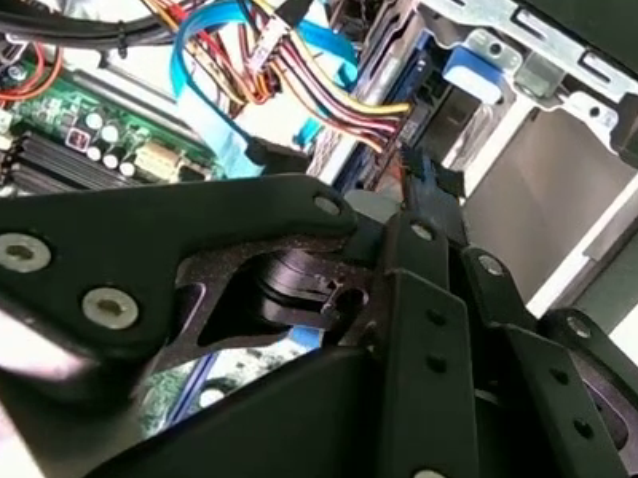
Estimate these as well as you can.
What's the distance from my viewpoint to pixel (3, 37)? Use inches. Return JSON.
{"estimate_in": 12}
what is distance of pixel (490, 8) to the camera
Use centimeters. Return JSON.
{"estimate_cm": 16}
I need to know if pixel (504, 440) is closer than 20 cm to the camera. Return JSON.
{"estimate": true}
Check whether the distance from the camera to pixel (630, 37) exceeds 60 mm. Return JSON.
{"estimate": true}
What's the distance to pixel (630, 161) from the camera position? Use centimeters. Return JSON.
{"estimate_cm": 18}
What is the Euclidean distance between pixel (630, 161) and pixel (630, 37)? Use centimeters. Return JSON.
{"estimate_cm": 4}
